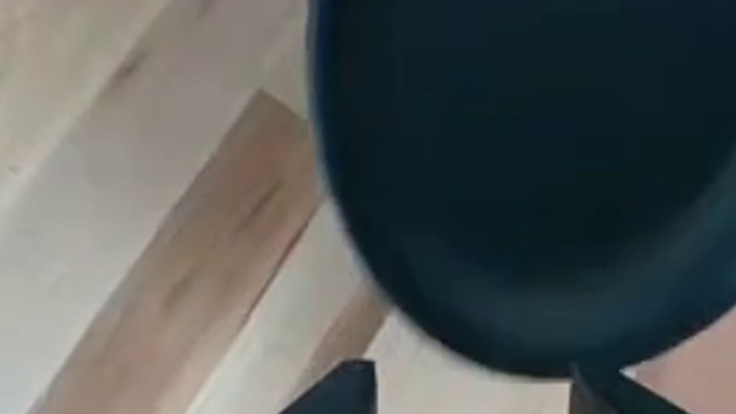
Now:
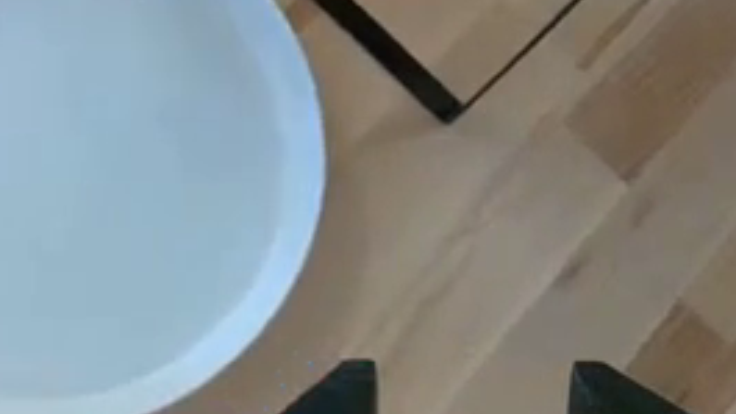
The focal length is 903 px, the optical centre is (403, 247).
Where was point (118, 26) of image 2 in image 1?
out of view
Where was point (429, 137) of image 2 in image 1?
out of view
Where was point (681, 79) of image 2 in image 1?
out of view
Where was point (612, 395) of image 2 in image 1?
on the gripper
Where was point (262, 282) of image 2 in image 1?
out of view
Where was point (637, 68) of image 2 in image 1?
out of view
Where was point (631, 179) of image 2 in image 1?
out of view
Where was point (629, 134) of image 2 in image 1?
out of view
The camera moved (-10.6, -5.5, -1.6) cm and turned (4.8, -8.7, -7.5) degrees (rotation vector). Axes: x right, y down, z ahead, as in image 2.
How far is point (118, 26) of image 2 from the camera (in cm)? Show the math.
In image 1: out of view, so can't triangulate
Depth ≈ 32.5 cm
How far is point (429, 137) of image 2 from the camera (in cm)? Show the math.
In image 1: out of view, so can't triangulate
Depth ≈ 34.7 cm
